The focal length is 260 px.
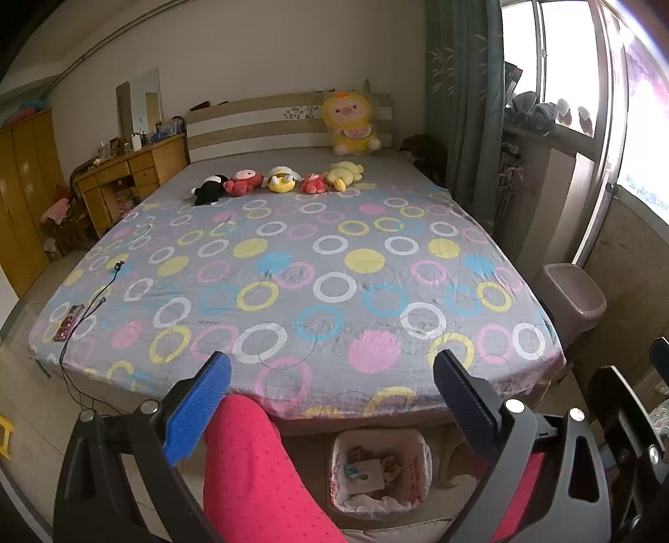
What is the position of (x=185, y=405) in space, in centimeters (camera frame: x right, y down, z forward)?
(-5.7, 4.8, 7.9)

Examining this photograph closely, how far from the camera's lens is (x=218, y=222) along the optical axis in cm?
93.6

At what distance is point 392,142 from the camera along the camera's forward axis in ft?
6.251

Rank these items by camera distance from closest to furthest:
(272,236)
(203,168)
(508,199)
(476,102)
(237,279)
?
(237,279) → (272,236) → (476,102) → (508,199) → (203,168)

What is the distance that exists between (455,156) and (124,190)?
274.1 centimetres

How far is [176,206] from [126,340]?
91.1cm

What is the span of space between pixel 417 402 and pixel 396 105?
7.177ft

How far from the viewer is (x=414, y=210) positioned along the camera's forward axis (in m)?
0.966

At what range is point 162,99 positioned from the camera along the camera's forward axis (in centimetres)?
154.0

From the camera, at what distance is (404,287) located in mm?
619

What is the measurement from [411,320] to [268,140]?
6.458 ft

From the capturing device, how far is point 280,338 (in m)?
0.504

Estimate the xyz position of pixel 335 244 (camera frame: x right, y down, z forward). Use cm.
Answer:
(1.0, -11.2, 77.8)

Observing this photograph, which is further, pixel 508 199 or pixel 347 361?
pixel 508 199

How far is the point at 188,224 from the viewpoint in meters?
0.954

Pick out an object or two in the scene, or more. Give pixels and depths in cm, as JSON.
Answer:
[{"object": "large bed", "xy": [318, 267], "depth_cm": 69.2}, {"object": "small trash bin", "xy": [381, 476], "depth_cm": 56.0}]

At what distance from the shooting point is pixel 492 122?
880mm

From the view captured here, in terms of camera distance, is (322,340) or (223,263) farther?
(223,263)
